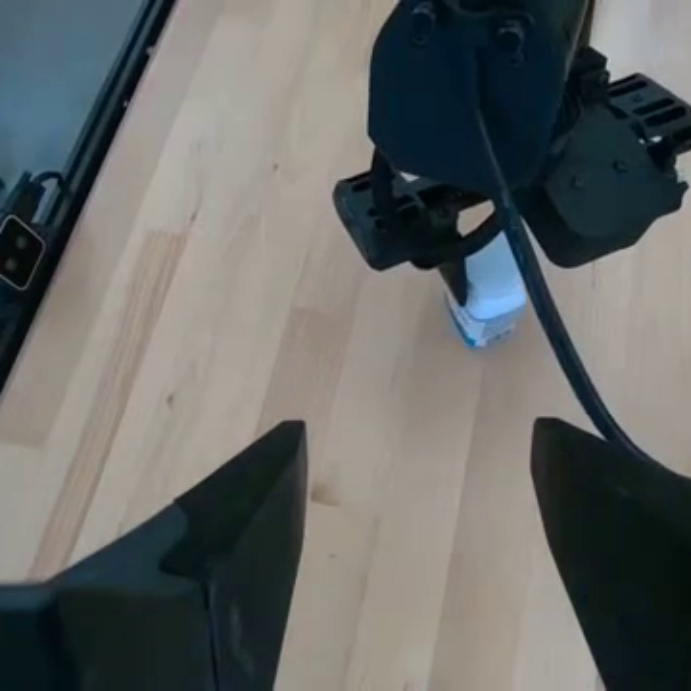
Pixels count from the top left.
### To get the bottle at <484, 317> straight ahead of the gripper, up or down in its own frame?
down

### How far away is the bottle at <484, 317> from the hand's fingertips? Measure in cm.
27.9

